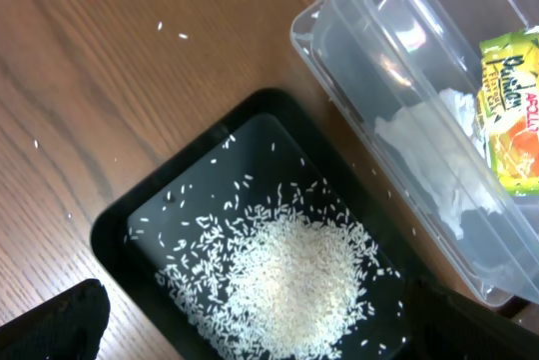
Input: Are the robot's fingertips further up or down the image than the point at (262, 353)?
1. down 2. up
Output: 2.
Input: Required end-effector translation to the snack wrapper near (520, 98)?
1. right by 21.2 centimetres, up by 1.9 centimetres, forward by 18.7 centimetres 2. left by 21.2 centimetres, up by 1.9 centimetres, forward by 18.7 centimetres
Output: 1.
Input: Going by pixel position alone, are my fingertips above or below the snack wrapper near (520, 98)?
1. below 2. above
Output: 1.
